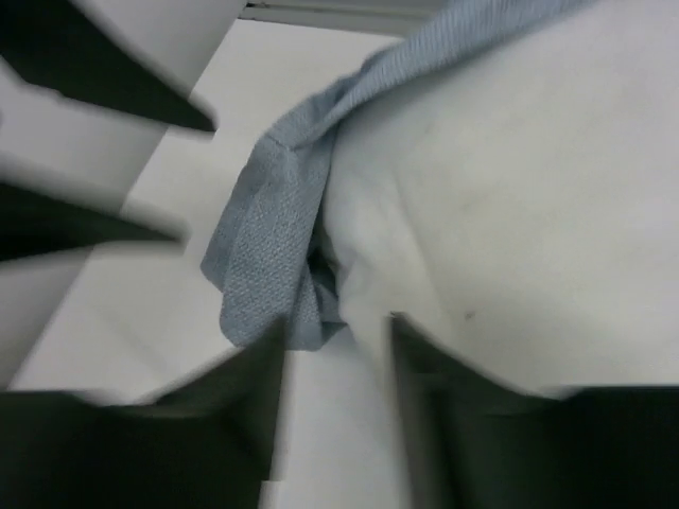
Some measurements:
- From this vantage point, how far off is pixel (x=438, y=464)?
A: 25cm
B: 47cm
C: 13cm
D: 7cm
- D
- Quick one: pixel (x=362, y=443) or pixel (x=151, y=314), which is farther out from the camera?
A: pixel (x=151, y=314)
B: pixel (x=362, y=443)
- A
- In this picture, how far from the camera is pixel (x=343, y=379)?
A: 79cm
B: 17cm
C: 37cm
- C
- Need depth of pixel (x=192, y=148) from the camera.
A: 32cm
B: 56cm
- B
